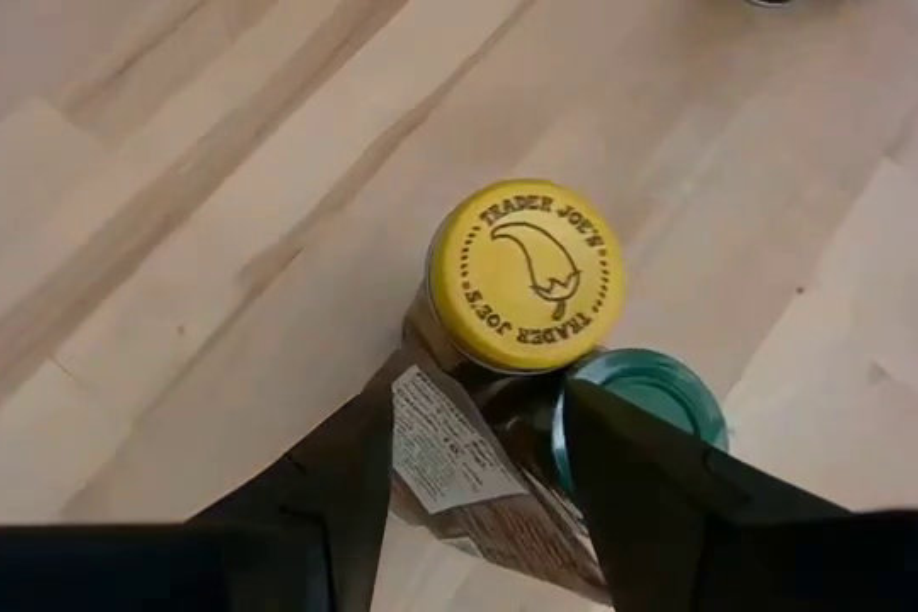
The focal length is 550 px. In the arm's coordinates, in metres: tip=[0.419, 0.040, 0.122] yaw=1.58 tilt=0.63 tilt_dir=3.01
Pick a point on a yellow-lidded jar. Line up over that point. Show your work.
Yellow-lidded jar: pixel (524, 271)
Where the gripper would land: (409, 432)
Error right in the image ≈ 0.017 m
Error up in the image ≈ 0.034 m
Image right, in the arm's axes = (cos(yaw), sin(yaw)) = (cos(1.58), sin(1.58)) = (-0.009, 1.000)
Image up, in the arm's axes = (-sin(yaw), cos(yaw)) = (-1.000, -0.009)
Move = error right × image right + error up × image up = 0.017 × (-0.009, 1.000) + 0.034 × (-1.000, -0.009) = (-0.034, 0.017) m
Target = tip + move = (0.419, 0.040) + (-0.034, 0.017) = (0.385, 0.057) m
Length of the move = √((-0.034)² + 0.017²) = 0.038 m
Already lined up (within 0.02 m)? 0.038 ≥ 0.02, so no
